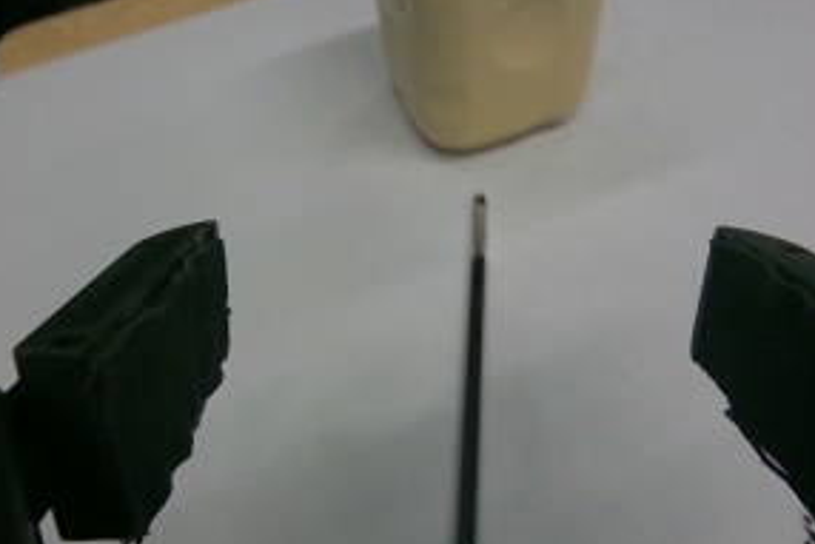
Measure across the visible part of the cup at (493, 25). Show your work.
Actual size ≈ 9.5 cm
Edges: (380, 25), (597, 25)
Size in pixels = 597 - 380 = 217 px
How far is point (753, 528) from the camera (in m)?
0.19
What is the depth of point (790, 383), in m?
0.08
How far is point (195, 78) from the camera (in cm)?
35.3
